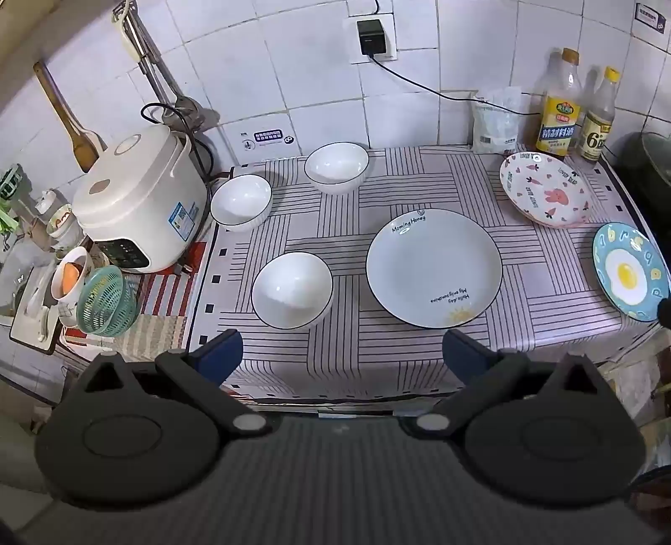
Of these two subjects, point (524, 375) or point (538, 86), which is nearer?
point (524, 375)

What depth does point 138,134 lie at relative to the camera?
1.605 ft

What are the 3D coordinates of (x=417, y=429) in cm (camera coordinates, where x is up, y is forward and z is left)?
(-3.6, 5.8, -1.6)

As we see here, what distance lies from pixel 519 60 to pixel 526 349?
0.512m

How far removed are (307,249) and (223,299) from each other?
166 millimetres

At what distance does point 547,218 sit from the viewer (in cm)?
46.5

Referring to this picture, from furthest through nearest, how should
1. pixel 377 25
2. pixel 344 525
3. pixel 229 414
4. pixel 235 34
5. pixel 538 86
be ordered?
pixel 538 86, pixel 235 34, pixel 377 25, pixel 229 414, pixel 344 525

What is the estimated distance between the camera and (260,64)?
0.479m

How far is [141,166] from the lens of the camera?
0.429m

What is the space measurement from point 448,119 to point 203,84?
1.628 ft

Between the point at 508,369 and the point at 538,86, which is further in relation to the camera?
the point at 538,86

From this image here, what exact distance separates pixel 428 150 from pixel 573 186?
1.041 feet

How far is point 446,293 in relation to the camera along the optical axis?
17.22 inches

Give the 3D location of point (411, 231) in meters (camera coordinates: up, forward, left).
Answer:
(0.044, 0.482, -0.113)

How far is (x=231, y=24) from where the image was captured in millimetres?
405

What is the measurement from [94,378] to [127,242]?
48.7cm

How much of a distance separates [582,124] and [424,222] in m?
0.474

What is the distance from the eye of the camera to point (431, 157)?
59.8 cm

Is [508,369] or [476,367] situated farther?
[476,367]

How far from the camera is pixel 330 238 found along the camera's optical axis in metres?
0.529

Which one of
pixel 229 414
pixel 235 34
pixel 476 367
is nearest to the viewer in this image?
pixel 229 414

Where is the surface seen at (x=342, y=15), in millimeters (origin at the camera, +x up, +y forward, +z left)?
(401, 402, -5)

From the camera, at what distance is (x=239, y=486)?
4.1cm
